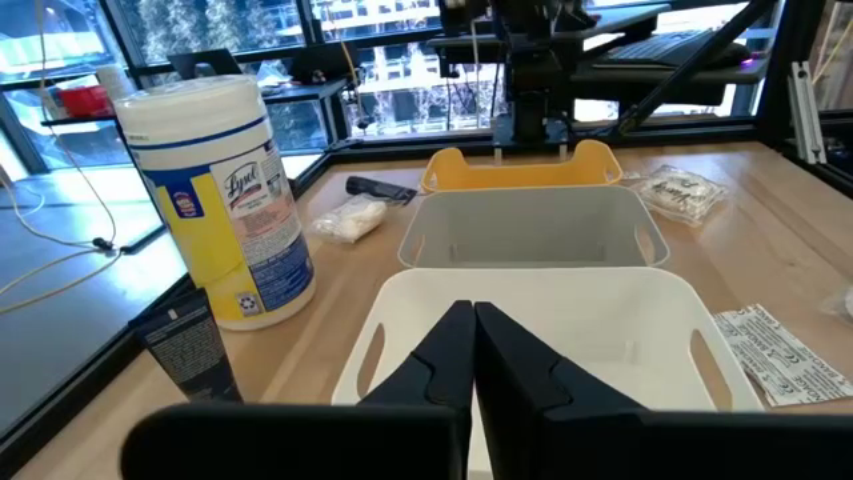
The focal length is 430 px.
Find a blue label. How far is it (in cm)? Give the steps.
Position in the image: (185, 200)
Endpoints: (176, 182), (194, 218)
Size in pixels = √((194 − 176)² + (218 − 182)²) = 40 px
Real size ≈ 3.0 cm
Distance = focal length × real size ÷ size in pixels = 430 × 3.0 ÷ 40 = 32.2 cm
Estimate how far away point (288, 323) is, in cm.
40.6
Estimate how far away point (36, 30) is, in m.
3.374
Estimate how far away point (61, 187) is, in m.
3.797
